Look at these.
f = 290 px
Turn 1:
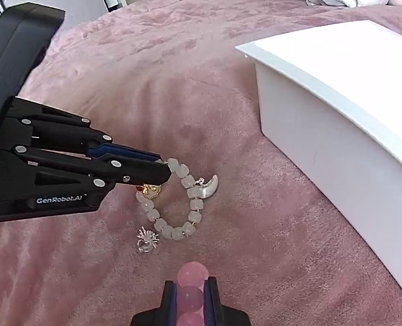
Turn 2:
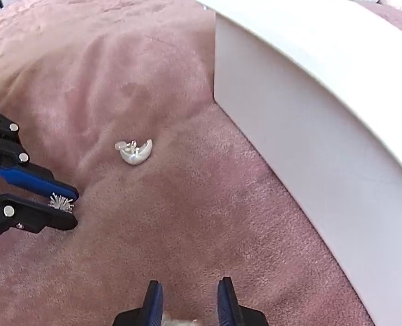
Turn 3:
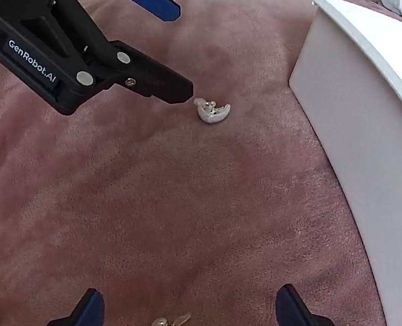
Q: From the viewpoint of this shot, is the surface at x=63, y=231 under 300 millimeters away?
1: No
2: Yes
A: 2
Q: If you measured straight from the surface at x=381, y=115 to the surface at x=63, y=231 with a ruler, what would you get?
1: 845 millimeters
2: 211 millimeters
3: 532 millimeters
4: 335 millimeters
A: 2
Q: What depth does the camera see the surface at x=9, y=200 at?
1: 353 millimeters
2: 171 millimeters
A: 2
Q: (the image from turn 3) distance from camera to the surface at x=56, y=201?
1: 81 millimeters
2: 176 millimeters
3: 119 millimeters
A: 2
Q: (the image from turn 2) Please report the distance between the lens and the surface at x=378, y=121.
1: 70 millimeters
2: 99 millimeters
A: 2
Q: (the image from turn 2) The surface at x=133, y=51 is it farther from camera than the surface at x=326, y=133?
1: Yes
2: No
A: 1
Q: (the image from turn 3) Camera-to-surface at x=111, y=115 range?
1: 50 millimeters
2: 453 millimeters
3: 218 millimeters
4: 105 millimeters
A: 3
